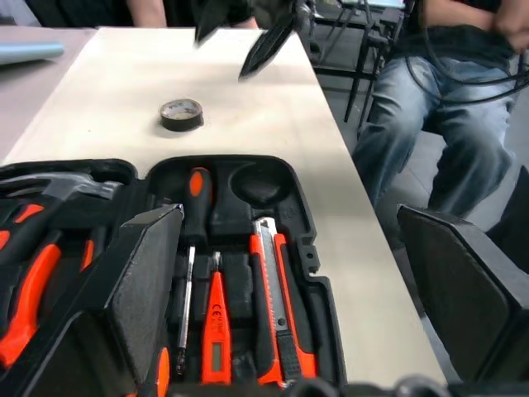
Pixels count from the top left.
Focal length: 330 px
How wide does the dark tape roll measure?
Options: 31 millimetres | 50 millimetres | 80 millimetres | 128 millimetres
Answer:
50 millimetres
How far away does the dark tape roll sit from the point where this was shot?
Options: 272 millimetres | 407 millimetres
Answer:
407 millimetres
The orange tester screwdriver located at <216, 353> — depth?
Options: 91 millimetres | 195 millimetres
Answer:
195 millimetres
